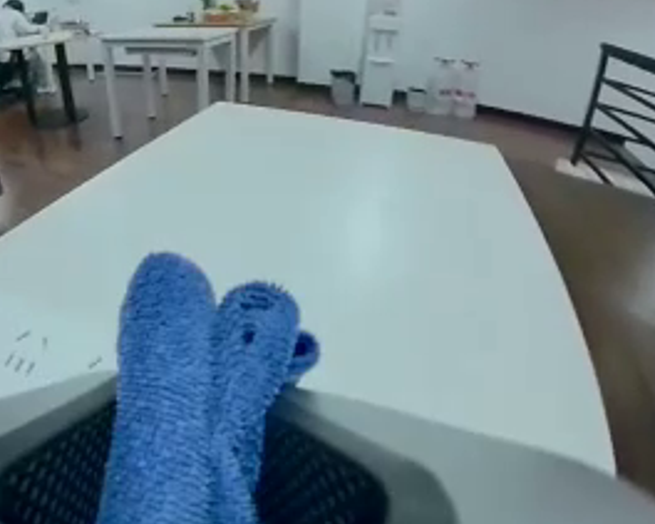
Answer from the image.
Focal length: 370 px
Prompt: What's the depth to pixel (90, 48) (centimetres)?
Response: 366.5

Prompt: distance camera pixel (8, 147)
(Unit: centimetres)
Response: 204.9

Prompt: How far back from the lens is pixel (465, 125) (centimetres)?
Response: 341.3

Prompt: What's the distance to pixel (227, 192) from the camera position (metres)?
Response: 0.471

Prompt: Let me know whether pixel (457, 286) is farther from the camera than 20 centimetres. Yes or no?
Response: yes

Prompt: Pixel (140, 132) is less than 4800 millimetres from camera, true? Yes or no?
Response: yes

